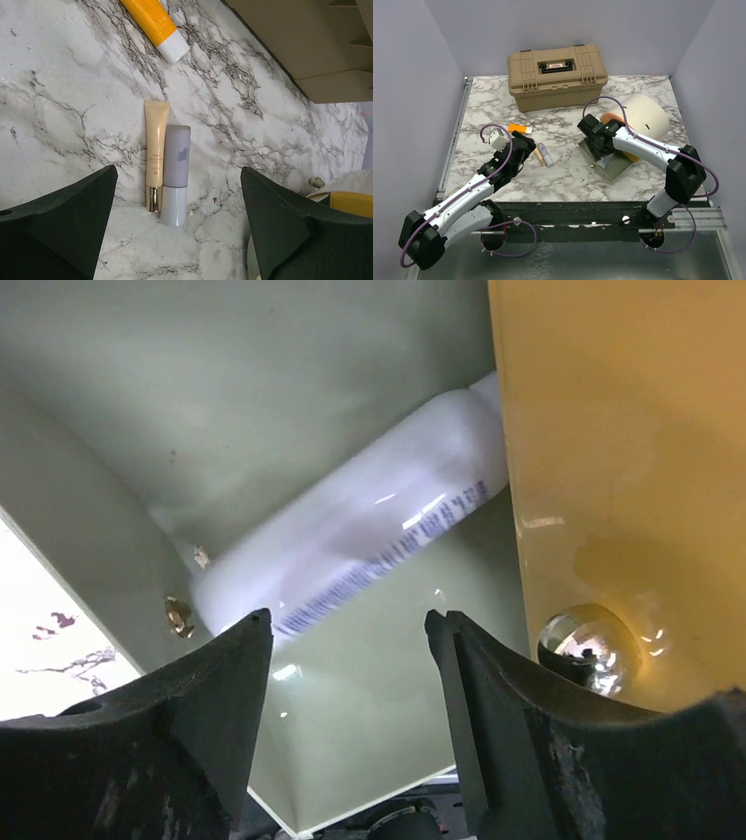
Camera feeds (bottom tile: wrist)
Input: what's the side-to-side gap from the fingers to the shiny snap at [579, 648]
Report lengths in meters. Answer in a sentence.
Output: It comes to 0.052 meters right.
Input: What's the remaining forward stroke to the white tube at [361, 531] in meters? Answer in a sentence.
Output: I'd say 0.033 meters.
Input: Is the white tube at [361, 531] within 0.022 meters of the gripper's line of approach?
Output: yes
